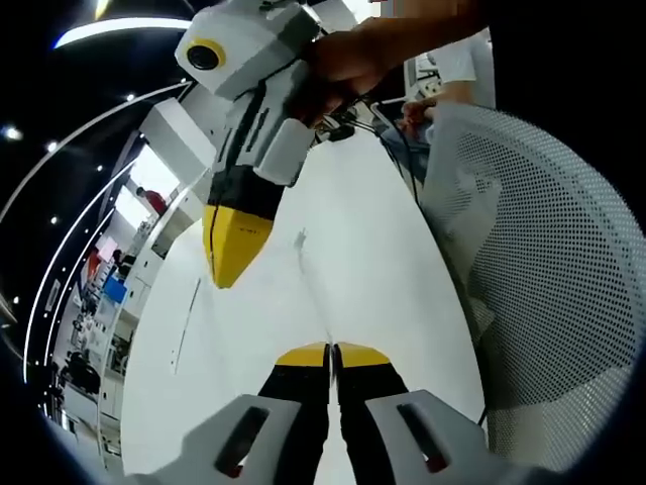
depth offset the surface at column 164, row 193 relative to the white table located at column 372, row 221 - 378.9 centimeters
the surface at column 189, row 241 distance from viewpoint - 84.4 centimeters
the surface at column 335, row 222 range from camera - 39.3 centimeters
the surface at column 180, row 104 depth - 329.6 centimeters
distance from camera to the surface at column 351, row 213 - 38.7 centimeters
